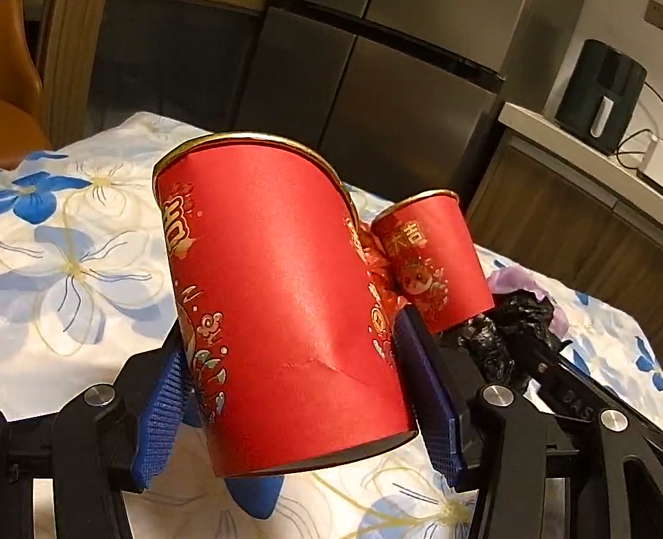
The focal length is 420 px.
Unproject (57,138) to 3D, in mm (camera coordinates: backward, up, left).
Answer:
(-843, 308, 683)

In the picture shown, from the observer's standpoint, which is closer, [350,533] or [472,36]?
[350,533]

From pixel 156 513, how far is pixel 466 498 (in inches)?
6.14

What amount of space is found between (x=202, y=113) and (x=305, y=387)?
1.300 m

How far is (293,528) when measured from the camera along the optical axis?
15.3 centimetres

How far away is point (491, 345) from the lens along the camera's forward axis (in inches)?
9.06

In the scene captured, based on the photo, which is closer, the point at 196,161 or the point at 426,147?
the point at 196,161

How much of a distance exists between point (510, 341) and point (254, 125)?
1092mm

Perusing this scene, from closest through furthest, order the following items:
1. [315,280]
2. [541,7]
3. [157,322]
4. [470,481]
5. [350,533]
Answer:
[470,481] < [315,280] < [350,533] < [157,322] < [541,7]

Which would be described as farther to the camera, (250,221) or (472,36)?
(472,36)

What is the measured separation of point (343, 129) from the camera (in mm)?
980

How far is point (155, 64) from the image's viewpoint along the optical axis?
967mm

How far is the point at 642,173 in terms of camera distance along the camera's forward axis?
931 mm

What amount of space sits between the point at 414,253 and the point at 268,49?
103.5cm

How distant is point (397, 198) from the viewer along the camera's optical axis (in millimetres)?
951

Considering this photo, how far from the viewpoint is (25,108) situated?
72.7 cm

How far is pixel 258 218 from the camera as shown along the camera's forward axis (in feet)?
0.311

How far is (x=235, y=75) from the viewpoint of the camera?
118.0 centimetres

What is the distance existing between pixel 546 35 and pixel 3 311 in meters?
1.168

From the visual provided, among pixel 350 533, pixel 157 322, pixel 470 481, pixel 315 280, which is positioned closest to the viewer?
pixel 470 481

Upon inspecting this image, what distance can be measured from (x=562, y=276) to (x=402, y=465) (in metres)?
0.841

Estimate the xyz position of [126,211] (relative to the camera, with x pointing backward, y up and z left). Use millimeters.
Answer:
(-280, 40, 151)

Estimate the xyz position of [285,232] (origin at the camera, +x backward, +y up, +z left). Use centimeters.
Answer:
(-9.5, 0.8, 1.1)
